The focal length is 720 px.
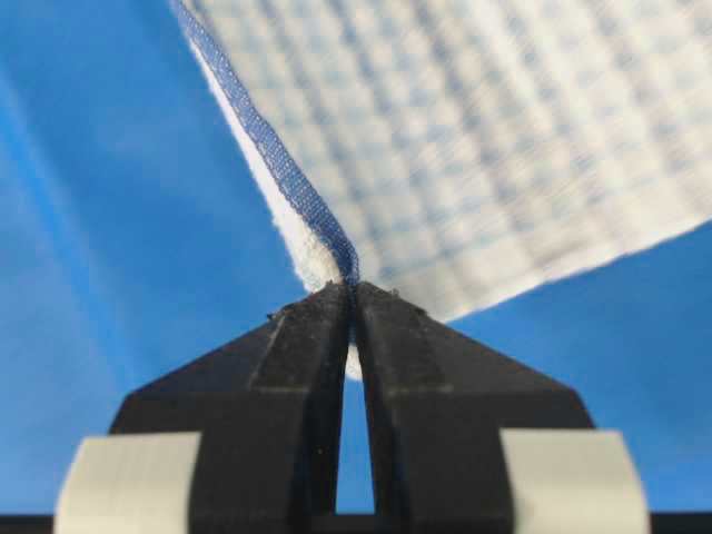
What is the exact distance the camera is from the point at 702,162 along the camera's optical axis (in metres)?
0.232

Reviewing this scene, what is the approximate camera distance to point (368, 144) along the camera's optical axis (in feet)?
0.828

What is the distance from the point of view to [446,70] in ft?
0.826

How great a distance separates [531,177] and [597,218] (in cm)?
2.5

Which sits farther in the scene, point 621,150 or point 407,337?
point 621,150

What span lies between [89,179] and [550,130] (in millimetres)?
168

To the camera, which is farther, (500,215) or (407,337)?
(500,215)

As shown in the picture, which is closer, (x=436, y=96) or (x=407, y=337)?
(x=407, y=337)

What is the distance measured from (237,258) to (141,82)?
77mm

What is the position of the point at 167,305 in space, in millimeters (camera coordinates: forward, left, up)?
(263, 67, -10)

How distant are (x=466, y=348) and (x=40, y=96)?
0.236 metres

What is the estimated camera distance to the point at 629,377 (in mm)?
231

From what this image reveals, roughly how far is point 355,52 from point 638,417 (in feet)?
0.512

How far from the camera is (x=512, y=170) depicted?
243 millimetres

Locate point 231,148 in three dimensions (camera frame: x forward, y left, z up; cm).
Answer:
(26.2, 4.3, 4.7)

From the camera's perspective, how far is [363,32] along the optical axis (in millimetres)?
258

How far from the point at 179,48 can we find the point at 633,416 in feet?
0.672

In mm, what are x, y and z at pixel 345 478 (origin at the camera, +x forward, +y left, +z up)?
(246, 2, -69)

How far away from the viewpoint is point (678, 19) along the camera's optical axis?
0.236 metres

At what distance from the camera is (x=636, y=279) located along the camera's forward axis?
0.233 metres

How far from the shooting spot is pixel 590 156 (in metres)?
0.239
